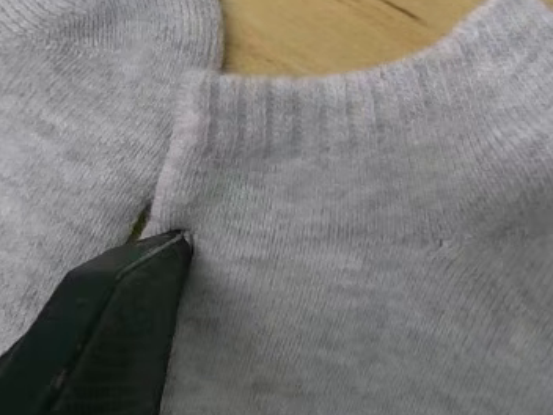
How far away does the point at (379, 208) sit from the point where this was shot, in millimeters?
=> 103
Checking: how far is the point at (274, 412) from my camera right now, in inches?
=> 3.8
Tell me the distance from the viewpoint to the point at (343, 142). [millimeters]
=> 106
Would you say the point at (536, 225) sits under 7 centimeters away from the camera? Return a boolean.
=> false
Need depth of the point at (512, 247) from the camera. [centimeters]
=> 10.2
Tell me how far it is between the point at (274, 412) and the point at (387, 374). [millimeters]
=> 19
